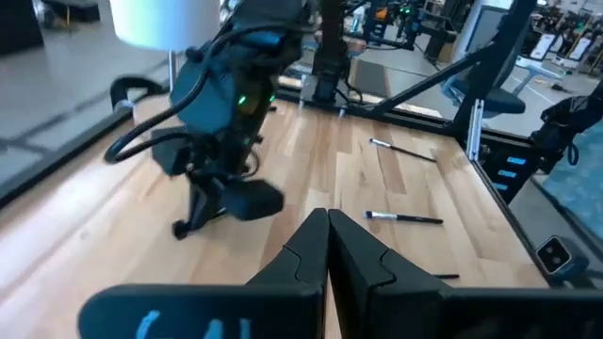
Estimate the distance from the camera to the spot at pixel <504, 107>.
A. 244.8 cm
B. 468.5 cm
A. 244.8 cm
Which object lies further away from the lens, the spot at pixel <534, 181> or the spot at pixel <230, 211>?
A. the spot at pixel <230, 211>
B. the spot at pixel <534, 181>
B. the spot at pixel <534, 181>
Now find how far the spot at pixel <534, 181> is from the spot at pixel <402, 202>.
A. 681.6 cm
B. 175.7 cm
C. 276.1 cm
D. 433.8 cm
C. 276.1 cm
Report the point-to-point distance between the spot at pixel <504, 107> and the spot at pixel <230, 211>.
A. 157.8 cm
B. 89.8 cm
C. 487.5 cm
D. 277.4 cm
D. 277.4 cm
